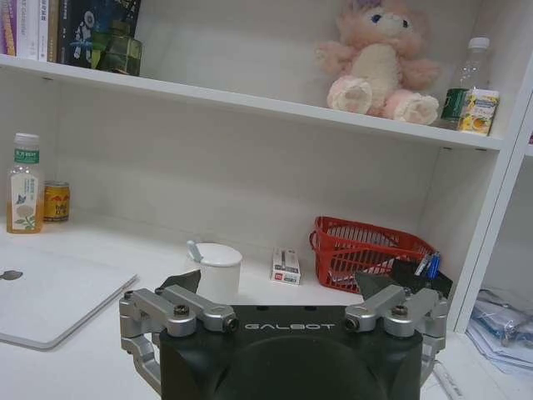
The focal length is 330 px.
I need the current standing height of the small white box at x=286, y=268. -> It stands 2.4 cm high.
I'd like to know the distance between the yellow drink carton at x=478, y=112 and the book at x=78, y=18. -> Just about 76.9 cm.
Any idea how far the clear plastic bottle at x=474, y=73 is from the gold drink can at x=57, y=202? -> I get 91.0 cm.
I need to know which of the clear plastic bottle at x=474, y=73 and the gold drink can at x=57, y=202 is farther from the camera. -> The more distant is the gold drink can.
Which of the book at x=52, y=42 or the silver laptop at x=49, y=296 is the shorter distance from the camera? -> That's the silver laptop.
